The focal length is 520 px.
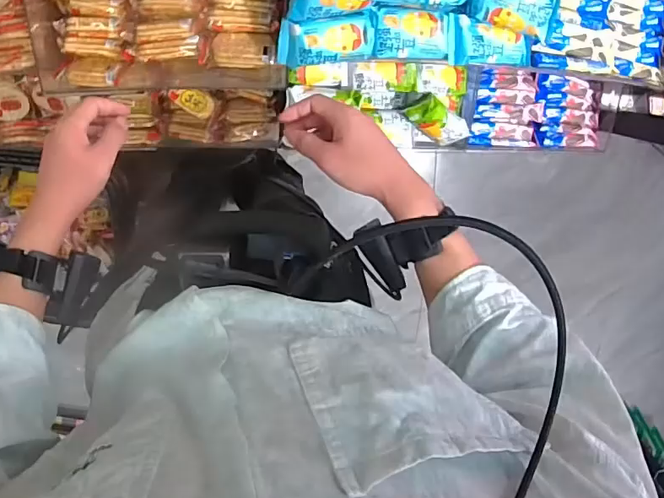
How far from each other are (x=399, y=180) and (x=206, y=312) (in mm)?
206

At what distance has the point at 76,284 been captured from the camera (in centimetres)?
44.9

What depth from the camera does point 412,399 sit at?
30.4cm

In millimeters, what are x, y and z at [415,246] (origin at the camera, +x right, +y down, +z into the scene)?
(76, 0, 468)

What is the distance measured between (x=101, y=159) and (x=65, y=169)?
3.6cm

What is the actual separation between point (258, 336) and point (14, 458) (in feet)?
0.73

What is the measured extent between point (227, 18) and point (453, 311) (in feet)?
1.33

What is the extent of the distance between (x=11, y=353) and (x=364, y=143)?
1.189ft

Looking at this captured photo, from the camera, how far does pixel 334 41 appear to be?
0.51 meters

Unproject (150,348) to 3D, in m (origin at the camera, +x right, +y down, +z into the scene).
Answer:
(-0.151, 0.089, 0.423)

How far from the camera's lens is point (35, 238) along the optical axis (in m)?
0.40

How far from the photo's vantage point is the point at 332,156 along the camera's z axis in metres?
0.49

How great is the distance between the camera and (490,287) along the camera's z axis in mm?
441

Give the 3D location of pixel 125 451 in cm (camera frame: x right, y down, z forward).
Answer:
(-12.4, 13.7, 30.1)

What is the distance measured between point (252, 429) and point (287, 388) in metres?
0.04

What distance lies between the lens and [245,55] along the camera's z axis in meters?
0.57

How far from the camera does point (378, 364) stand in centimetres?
33.4

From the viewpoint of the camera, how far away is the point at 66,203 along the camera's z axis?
0.42 metres
